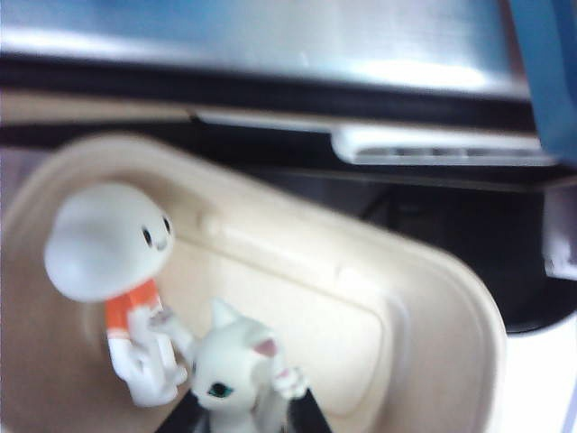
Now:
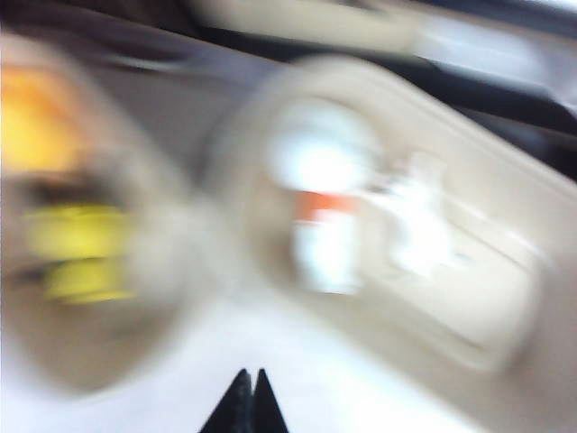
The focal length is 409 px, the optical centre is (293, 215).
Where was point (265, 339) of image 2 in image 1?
out of view
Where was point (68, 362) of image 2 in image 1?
out of view
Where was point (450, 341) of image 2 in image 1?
hidden
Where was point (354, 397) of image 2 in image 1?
out of view
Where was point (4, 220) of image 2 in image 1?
out of view
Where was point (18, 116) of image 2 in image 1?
out of view
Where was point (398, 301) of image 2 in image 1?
hidden
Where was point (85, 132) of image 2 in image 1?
out of view
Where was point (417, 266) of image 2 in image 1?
hidden
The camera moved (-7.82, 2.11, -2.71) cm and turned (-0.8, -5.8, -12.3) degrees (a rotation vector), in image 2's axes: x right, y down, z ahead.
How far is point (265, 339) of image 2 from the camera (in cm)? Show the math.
In image 1: out of view, so can't triangulate
Depth ≈ 22.8 cm
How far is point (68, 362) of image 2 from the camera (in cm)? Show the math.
In image 1: out of view, so can't triangulate
Depth ≈ 19.4 cm
